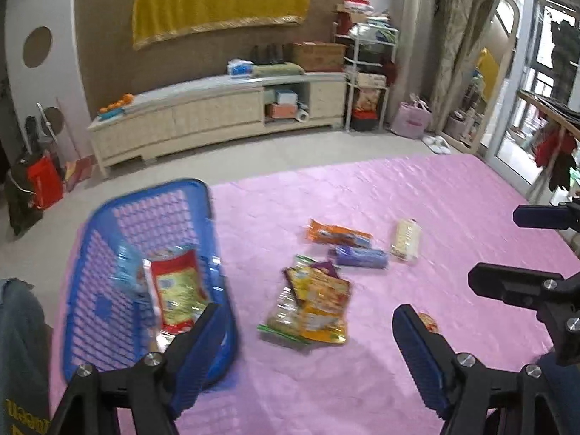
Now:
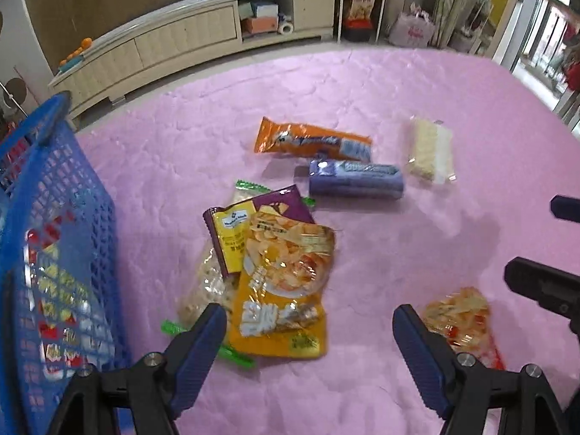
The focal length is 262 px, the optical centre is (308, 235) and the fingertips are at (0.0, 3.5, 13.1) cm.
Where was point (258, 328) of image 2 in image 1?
[313, 327]
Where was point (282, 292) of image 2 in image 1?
[326, 310]
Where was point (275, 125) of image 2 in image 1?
[319, 225]
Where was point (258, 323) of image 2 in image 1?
[314, 324]
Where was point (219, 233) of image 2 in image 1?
[292, 280]
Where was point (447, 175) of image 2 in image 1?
[414, 254]
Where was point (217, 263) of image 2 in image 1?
[291, 295]
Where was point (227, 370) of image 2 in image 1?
[293, 350]
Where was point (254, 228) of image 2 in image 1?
[313, 279]
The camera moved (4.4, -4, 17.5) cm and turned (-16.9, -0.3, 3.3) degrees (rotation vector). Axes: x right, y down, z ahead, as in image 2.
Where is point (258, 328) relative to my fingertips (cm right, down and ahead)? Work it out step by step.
Match in image 1: (313, 327)
Lens distortion: small
Corrected for the turn = (313, 327) rotated by (16.9, 0.3, -3.3) degrees = (317, 246)
Shift in y = 246 - 328 = -82 px
Pixels from centre = 246 - 235 = 11 px
Depth = (focal length × move down - pixels from centre × move ahead) / shift = (262 × (-4) - 11 × 17.5) / (-82) = (-1048 - 192.5) / (-82) = -1240.5 / (-82) = 15.1 cm
Right of the camera ≈ -3.1 cm
Down from the camera ≈ 5.7 cm
From the fingertips = (right, down, depth) - fingertips = (-3.1, 5.7, 15.1) - (0.0, 3.5, 13.1) = (-3.1, 2.2, 2.0) cm
Would closing now pinch that exact spot? no
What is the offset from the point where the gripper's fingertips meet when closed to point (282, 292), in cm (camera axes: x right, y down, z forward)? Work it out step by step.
Match in image 1: (326, 310)
Lens distortion: small
Corrected for the turn = (326, 310) rotated by (16.9, 0.3, -3.3) degrees = (329, 230)
Shift in y = 230 - 292 = -62 px
Pixels from centre = 230 - 235 = -5 px
Depth = (focal length × move down - pixels from centre × move ahead) / shift = (262 × (-4) - (-5) × 17.5) / (-62) = (-1048 - (-87.5)) / (-62) = -960.5 / (-62) = 15.5 cm
Right of the camera = (x - centre x) × depth / focal length = (282 - 308) × 15.5 / 262 = -1.5 cm
Down from the camera = (y - centre y) × depth / focal length = (292 - 235) × 15.5 / 262 = 3.4 cm
From the fingertips = (right, down, depth) - fingertips = (-1.5, 3.4, 15.5) - (0.0, 3.5, 13.1) = (-1.5, -0.1, 2.4) cm
Would closing now pinch that exact spot? no
